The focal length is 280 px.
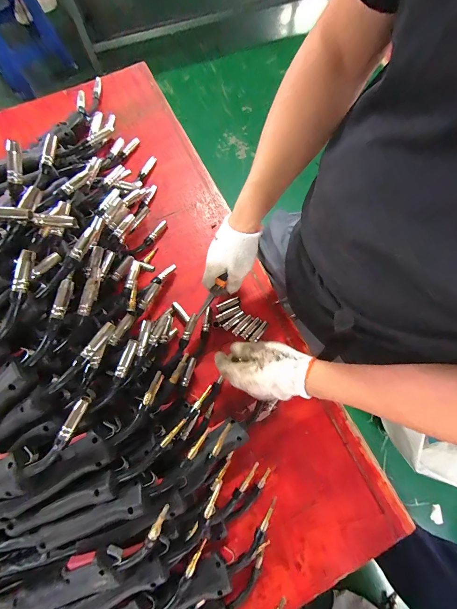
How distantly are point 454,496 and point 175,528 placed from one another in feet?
4.477

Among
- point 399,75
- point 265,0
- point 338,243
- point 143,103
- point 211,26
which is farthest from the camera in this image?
point 265,0

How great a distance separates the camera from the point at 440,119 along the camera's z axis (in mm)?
189

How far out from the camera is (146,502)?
1.227 ft

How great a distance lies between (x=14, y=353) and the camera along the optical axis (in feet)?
1.267

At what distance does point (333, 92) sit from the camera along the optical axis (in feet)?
1.149

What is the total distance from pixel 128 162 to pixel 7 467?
2.048 ft

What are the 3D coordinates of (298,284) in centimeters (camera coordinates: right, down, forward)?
(12.3, -3.5, 49.4)

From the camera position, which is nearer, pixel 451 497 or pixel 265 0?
pixel 451 497

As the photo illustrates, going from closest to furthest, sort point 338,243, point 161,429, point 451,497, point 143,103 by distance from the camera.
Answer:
point 338,243 → point 161,429 → point 143,103 → point 451,497

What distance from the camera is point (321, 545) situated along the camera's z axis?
0.475m

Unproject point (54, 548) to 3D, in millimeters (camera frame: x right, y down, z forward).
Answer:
(-237, 331, 379)

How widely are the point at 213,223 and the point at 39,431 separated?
0.496m

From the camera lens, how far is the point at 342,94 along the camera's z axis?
35.2 cm

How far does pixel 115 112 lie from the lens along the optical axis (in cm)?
69.6

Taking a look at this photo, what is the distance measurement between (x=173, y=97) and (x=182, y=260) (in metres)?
1.570

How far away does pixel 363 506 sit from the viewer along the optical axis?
1.617 ft

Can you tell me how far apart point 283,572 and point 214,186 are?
776 mm

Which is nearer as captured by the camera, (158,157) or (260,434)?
(260,434)

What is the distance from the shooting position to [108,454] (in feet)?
1.245

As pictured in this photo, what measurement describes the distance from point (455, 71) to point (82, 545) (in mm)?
623

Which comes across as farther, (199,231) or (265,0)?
(265,0)

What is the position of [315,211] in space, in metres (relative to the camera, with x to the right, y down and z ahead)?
(0.111, -0.119, 0.357)
